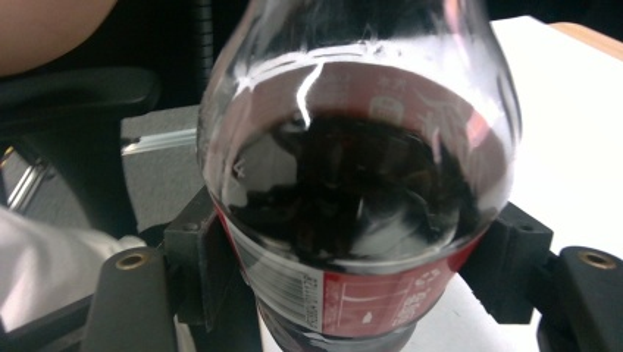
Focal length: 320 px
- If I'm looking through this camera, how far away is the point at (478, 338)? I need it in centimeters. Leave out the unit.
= 19.2
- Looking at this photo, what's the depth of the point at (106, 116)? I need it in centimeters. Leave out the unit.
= 36.0
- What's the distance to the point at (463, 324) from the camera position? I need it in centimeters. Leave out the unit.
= 19.7
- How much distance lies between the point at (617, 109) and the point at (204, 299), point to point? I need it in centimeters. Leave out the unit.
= 45.8
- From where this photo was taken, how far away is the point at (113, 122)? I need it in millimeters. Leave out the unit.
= 395
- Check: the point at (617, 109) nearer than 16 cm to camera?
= No
